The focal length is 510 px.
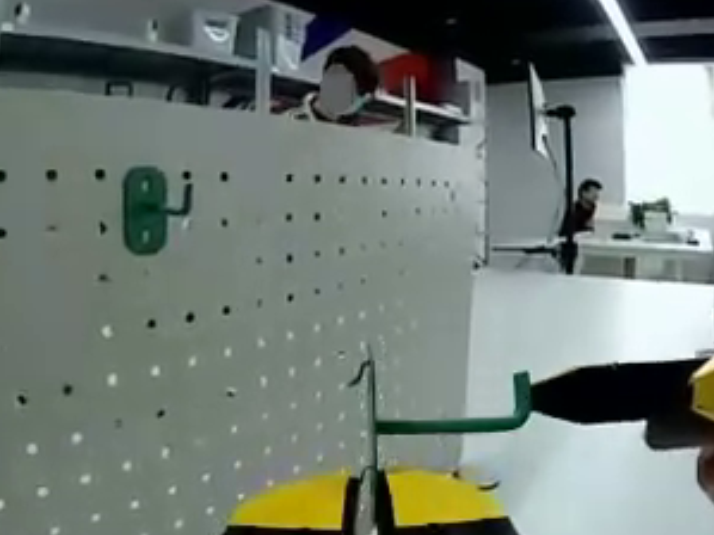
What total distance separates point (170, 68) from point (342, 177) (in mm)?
2603

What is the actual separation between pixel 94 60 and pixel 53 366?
257.3 cm

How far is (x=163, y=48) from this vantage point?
219.6 cm

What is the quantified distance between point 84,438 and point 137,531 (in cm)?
7.2

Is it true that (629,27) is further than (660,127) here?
No

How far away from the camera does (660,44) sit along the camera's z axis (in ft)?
13.957

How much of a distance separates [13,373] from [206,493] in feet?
0.480

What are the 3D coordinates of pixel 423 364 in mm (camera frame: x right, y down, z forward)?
(63, 92, 473)

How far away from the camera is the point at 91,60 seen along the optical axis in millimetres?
2166

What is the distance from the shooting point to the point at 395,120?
135.44 inches

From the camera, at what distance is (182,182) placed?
257 mm

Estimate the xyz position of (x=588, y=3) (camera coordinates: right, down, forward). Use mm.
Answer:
(2118, -2368, 3788)

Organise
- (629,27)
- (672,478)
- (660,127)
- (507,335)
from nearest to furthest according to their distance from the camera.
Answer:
(672,478) → (507,335) → (629,27) → (660,127)

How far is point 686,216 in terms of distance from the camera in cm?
448.6

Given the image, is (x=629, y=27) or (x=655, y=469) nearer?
(x=655, y=469)

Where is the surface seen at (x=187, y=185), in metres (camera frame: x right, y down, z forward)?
(-0.091, -0.043, 0.257)

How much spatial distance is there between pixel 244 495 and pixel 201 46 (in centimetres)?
259.2

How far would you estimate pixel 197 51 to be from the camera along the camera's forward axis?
2.355m

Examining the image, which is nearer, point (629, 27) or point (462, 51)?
point (629, 27)

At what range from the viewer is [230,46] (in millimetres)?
2527

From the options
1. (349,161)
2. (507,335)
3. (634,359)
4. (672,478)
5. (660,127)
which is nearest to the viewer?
(349,161)

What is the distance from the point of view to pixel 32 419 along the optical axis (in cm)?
19.8

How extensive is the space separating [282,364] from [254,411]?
3.8 centimetres
